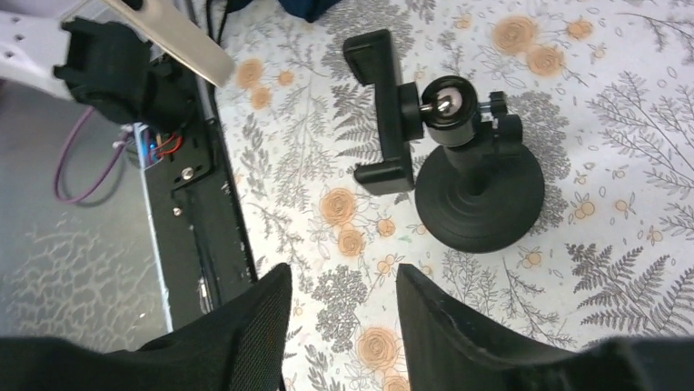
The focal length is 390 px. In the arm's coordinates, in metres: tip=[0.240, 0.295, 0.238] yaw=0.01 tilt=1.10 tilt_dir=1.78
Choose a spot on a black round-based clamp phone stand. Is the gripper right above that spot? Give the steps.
Black round-based clamp phone stand: at (478, 185)
Spot straight below the gripper: (440, 286)
Gap right in the picture ≈ 0.040 m
Gap up in the picture ≈ 0.083 m
Picture right, in the arm's axes = (cos(yaw), sin(yaw)) = (cos(0.01), sin(0.01)) = (1.000, 0.010)
Picture up, in the arm's axes = (-sin(yaw), cos(yaw)) = (-0.010, 1.000)
Move = gap right · picture right + gap up · picture up = 0.040 · (1.000, 0.010) + 0.083 · (-0.010, 1.000) = (0.039, 0.083) m
New position = tip + move = (0.240, 0.295) + (0.039, 0.083) = (0.279, 0.378) m
Distance to move = √(0.039² + 0.083²) = 0.092 m
Lined up (within 0.02 m)? 0.092 ≥ 0.02, so no
